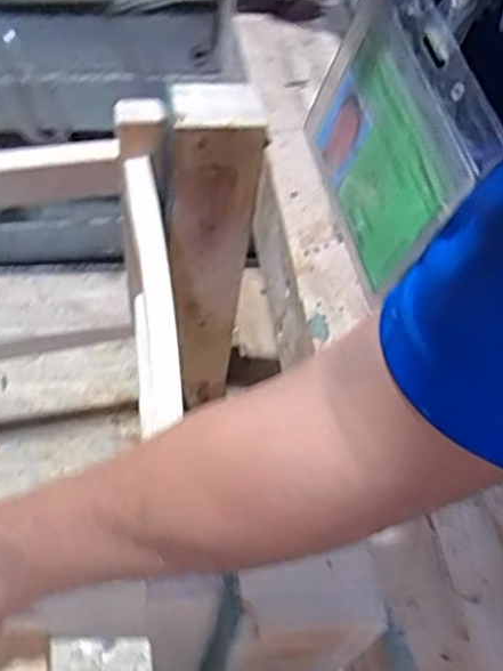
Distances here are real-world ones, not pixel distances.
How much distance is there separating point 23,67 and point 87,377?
407mm

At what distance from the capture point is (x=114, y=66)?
88.4 centimetres

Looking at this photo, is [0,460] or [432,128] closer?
[432,128]

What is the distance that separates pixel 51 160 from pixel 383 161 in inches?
16.99

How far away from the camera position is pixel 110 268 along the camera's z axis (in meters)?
1.115

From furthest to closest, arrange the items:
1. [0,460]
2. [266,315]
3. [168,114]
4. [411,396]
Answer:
[266,315]
[0,460]
[168,114]
[411,396]

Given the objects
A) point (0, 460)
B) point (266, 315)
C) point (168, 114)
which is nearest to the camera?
point (168, 114)

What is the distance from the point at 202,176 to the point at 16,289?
53.9 cm

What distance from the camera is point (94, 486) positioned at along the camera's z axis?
0.317 meters

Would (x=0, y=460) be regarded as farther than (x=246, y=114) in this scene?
Yes

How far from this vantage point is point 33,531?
1.051 feet

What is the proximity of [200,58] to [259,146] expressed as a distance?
0.322m

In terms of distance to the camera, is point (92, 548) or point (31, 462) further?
point (31, 462)

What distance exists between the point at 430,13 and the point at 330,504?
0.551 ft

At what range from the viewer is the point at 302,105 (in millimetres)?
673

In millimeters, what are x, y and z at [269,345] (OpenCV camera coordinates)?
(25, 16, 987)

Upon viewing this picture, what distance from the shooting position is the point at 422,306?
0.229 m

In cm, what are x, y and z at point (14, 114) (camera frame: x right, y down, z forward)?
(-30.9, -28.4, 90.0)

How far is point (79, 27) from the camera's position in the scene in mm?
846

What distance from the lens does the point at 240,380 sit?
0.958 metres

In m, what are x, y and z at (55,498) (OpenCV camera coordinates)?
(-0.098, 0.081, 0.327)

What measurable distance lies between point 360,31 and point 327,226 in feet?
0.952

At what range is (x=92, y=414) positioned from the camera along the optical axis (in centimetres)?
93.8
